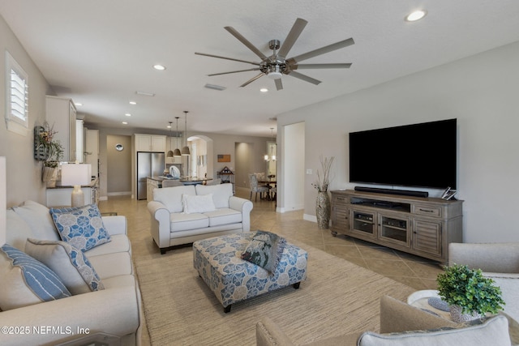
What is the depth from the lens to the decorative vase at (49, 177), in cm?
353.5
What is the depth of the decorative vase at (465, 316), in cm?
117.9
